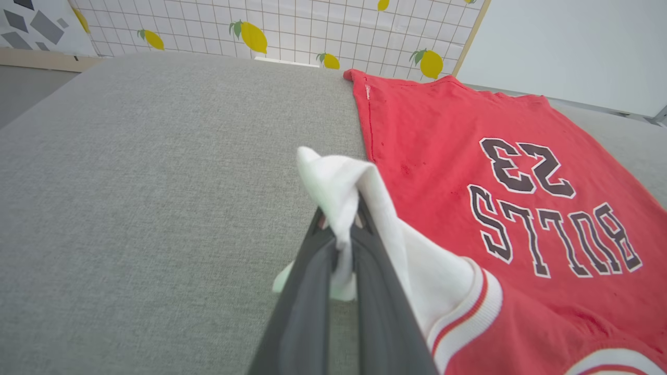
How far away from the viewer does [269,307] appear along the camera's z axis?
0.150m

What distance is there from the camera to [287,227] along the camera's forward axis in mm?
183

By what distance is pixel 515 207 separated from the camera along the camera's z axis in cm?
21.5

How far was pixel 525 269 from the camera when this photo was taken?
0.588 ft

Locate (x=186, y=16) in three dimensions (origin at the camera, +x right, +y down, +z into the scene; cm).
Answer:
(-45.0, -49.3, 76.6)

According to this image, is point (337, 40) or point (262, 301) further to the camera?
point (337, 40)

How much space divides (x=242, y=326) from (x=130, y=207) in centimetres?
12.1

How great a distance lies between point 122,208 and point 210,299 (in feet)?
0.324

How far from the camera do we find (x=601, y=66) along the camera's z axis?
986 millimetres

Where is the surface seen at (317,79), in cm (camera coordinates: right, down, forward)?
(-2.0, -13.3, 34.8)

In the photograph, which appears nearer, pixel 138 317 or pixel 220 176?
pixel 138 317

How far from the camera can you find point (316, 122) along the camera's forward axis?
26.9cm

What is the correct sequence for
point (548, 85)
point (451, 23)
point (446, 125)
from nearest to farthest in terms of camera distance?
point (446, 125)
point (451, 23)
point (548, 85)

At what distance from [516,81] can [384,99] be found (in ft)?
3.560

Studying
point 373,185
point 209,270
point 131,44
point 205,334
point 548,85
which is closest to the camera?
point 373,185

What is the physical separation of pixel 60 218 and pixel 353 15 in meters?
0.816

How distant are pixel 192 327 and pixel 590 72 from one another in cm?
153.9

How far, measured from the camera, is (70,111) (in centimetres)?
25.6

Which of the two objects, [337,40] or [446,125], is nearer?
[446,125]

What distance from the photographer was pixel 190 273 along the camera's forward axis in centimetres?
15.7

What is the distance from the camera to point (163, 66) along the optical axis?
337 millimetres

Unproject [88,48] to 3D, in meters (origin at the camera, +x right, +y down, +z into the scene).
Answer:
(-0.847, -0.446, 0.839)

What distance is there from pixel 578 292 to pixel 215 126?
32.8 cm
